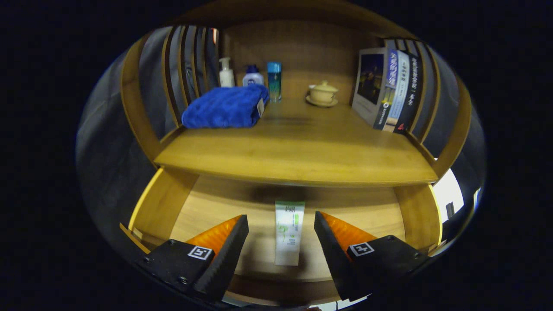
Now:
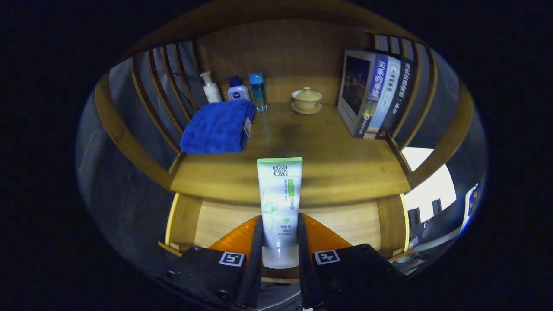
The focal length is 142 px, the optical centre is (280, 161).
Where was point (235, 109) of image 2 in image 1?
[249, 89]
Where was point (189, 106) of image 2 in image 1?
[201, 87]
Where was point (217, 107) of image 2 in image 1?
[229, 89]
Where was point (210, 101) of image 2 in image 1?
[222, 85]
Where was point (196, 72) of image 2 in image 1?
[216, 57]
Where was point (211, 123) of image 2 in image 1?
[222, 98]
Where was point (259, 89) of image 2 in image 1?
[275, 80]
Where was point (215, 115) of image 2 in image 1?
[226, 94]
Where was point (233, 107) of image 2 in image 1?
[248, 88]
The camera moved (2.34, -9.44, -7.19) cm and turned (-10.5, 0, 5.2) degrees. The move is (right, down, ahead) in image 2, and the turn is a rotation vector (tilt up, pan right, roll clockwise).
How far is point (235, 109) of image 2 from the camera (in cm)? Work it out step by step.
In image 1: (249, 89)
Lens distortion: too large to triangulate
Depth by eye ~ 34.4 cm
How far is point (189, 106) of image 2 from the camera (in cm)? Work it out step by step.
In image 1: (201, 87)
Lens distortion: too large to triangulate
Depth by eye ~ 32.9 cm
